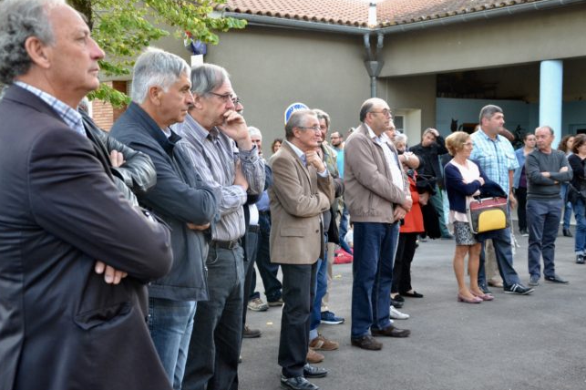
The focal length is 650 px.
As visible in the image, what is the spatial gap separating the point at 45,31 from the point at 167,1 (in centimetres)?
694

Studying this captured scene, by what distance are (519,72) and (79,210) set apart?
21488 millimetres

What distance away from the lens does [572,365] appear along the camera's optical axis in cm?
538

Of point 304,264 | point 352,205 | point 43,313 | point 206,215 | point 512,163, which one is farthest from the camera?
point 512,163

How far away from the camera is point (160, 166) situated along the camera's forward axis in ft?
9.70

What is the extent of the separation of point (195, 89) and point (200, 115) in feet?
0.48

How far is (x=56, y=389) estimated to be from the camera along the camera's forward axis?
75.1 inches

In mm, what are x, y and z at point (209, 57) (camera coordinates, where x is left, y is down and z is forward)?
(1961, -3207, 15297)

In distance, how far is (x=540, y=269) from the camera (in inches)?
368

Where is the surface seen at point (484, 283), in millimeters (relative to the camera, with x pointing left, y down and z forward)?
(-2369, 1100, 8103)

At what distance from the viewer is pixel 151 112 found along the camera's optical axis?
10.2 ft

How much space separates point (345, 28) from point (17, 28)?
15965 mm

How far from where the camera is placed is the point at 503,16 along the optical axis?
605 inches

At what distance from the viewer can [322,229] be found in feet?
16.7

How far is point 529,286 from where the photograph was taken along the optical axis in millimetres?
8478

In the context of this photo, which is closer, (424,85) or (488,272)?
(488,272)

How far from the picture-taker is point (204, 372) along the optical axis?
345 cm

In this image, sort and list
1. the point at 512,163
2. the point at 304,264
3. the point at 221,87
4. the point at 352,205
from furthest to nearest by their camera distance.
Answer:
the point at 512,163
the point at 352,205
the point at 304,264
the point at 221,87

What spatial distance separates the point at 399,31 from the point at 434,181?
9.98 m

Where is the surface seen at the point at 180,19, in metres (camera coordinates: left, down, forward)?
(1.53, -2.39, 8.91)

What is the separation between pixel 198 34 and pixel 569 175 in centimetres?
539

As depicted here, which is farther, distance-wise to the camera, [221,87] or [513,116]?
[513,116]

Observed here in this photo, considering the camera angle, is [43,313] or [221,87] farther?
[221,87]
